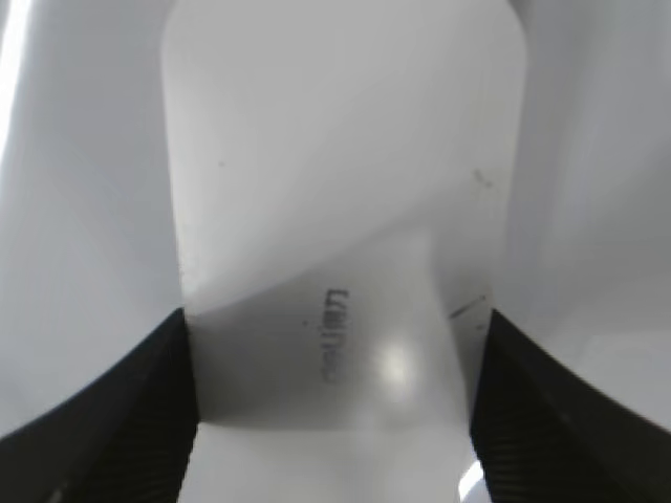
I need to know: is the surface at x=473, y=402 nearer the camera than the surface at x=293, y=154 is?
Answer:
no
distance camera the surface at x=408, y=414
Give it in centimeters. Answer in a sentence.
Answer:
The surface at x=408, y=414 is at a depth of 10.8 cm.
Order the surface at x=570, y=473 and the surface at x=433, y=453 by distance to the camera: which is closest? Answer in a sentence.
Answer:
From the camera's viewpoint, the closer of the surface at x=570, y=473 and the surface at x=433, y=453 is the surface at x=570, y=473.
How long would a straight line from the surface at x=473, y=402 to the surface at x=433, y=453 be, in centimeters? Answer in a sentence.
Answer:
The distance of the surface at x=473, y=402 from the surface at x=433, y=453 is about 1.4 cm.
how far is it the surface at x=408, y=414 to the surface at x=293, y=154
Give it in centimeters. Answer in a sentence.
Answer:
Between the surface at x=408, y=414 and the surface at x=293, y=154, the distance is 5.9 cm.
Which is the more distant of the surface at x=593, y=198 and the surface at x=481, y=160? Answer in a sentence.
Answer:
Seen from the camera, of the surface at x=593, y=198 and the surface at x=481, y=160 the further one is the surface at x=593, y=198.
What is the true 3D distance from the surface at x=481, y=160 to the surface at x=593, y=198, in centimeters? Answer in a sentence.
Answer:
The surface at x=593, y=198 lies at a distance from the surface at x=481, y=160 of about 4.4 cm.
